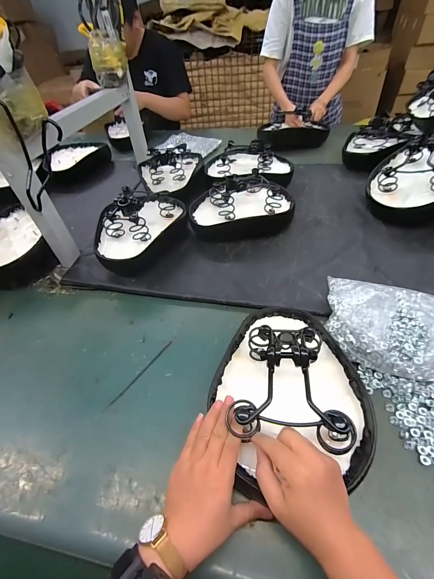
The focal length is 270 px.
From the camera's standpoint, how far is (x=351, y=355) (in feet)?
1.563

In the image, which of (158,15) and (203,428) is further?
(158,15)

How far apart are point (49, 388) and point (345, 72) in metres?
1.536

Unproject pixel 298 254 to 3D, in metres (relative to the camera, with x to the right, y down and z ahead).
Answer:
(0.200, -0.087, 0.666)

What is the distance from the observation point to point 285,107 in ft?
3.801

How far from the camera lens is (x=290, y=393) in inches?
16.00

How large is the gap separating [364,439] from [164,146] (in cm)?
116.5

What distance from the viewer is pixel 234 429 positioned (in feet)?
1.169

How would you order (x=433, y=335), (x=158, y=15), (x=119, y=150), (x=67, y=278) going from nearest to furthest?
(x=433, y=335), (x=67, y=278), (x=119, y=150), (x=158, y=15)

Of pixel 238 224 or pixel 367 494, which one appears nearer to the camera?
pixel 367 494

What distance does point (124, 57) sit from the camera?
30.63 inches

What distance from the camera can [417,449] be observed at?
390mm

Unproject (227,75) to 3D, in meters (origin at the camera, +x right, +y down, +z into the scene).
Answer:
(0.073, -1.464, 1.862)

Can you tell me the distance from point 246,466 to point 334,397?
0.518 feet

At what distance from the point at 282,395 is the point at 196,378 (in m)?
0.161

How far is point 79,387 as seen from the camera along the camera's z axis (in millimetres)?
495

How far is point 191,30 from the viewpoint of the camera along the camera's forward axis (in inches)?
65.82

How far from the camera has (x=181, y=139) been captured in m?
1.156

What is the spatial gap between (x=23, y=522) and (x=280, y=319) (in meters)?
0.482

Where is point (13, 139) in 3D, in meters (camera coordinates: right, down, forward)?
(-0.376, -0.276, 0.501)

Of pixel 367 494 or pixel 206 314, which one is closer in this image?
pixel 367 494

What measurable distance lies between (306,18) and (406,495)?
1470 millimetres

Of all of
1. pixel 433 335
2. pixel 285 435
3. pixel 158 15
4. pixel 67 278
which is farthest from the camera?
pixel 158 15
